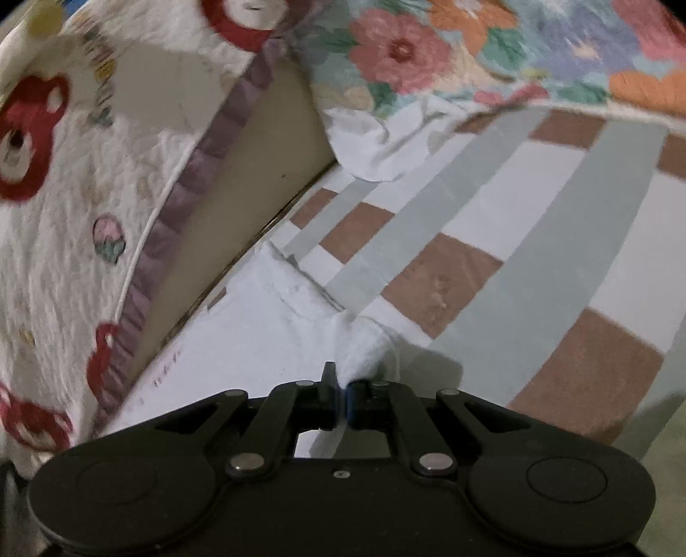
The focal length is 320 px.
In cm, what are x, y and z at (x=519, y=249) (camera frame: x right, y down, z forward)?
(11.5, -3.0, 18.0)

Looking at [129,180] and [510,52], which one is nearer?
[510,52]

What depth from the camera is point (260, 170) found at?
0.446 meters

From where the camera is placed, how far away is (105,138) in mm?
327

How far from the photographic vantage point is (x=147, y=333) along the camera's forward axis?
18.79 inches

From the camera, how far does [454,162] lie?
0.922ft

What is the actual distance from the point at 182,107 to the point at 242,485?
1.547 ft

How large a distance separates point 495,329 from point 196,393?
0.299 metres

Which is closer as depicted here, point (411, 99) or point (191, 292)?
point (411, 99)

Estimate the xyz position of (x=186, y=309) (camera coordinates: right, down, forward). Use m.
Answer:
(-0.263, 0.021, 0.494)

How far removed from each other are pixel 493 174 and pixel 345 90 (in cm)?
29.0

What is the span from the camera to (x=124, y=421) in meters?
0.435

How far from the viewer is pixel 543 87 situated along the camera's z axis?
0.744ft

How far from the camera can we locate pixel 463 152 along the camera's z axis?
0.282 meters

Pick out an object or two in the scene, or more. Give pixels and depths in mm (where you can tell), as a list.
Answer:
- white garment [257,333]
- flowered quilt [493,48]: 291 mm

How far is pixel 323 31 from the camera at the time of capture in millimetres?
344

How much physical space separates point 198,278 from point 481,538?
0.517 m

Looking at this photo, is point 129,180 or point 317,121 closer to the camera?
point 129,180
